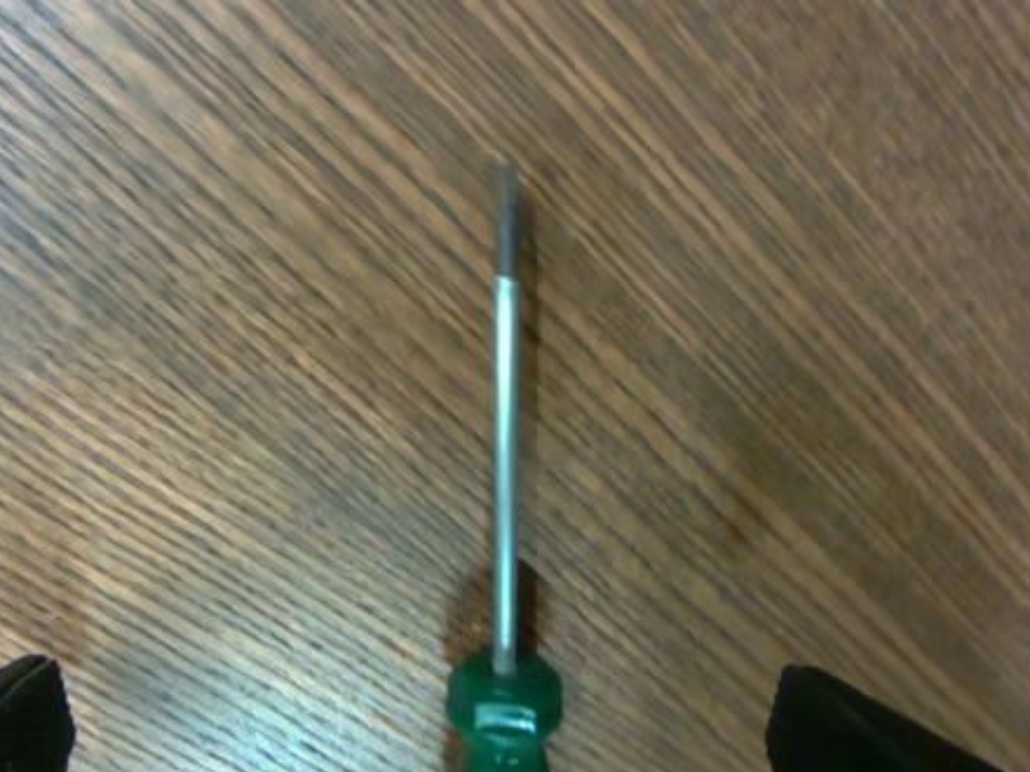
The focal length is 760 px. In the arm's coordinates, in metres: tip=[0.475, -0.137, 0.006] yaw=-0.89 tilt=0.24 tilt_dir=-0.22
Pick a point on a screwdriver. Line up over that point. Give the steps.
Screwdriver: at (505, 681)
Where the gripper would land: (395, 629)
Error right in the image ≈ 0.014 m
Error up in the image ≈ -0.005 m
Image right, in the arm's axes = (cos(yaw), sin(yaw)) = (cos(-0.89), sin(-0.89)) = (0.629, -0.777)
Image up, in the arm's axes = (-sin(yaw), cos(yaw)) = (0.777, 0.629)
Move = error right * image right + error up * image up = 0.014 * (0.629, -0.777) + (-0.005) * (0.777, 0.629) = (0.005, -0.014) m
New position = tip + move = (0.475, -0.137) + (0.005, -0.014) = (0.480, -0.151) m
Length of the move = sqrt(0.005^2 + (-0.014)^2) = 0.015 m
Lined up before moving (within 0.02 m)? 0.015 < 0.02, so yes
